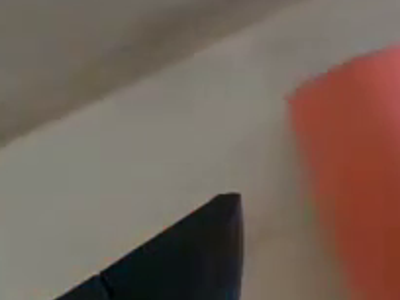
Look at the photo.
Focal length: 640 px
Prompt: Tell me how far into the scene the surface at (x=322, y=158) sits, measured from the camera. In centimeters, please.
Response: I'd estimate 13.3 cm.

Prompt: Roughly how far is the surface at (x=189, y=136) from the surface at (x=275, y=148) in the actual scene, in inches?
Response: My estimate is 0.8 in.

